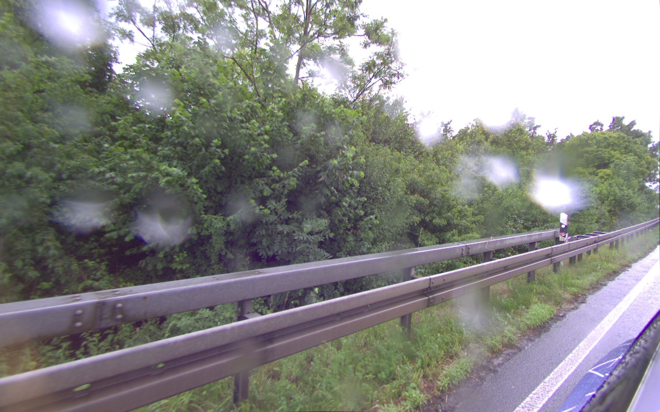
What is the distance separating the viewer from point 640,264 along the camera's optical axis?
338 inches

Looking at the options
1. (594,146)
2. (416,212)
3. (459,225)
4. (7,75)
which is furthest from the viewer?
(594,146)

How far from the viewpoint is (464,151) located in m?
11.9

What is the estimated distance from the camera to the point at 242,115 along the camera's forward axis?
4.90 metres

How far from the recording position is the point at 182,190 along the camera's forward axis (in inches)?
188

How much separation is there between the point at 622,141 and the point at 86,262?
43282 millimetres

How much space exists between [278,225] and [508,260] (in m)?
7.19

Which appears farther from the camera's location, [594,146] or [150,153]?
[594,146]

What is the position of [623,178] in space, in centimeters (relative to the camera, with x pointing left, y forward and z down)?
(-2044, 2340, -159)

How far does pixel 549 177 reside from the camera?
13606 mm

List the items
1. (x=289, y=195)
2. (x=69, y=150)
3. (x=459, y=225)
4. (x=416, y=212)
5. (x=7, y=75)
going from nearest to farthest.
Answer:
(x=7, y=75)
(x=69, y=150)
(x=289, y=195)
(x=416, y=212)
(x=459, y=225)

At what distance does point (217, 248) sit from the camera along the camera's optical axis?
16.8ft

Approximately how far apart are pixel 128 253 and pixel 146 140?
1.81 m

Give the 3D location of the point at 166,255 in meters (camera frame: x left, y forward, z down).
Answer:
(2.07, 4.43, 0.67)

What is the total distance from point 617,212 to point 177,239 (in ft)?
81.8

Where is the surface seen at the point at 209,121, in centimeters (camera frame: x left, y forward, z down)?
(146, 431, -98)

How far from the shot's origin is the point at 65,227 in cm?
448

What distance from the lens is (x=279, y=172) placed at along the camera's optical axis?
180 inches

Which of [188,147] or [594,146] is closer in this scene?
[188,147]

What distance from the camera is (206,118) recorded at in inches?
170

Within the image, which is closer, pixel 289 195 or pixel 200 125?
pixel 200 125

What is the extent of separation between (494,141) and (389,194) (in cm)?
1494

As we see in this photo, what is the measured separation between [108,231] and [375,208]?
12.6 feet
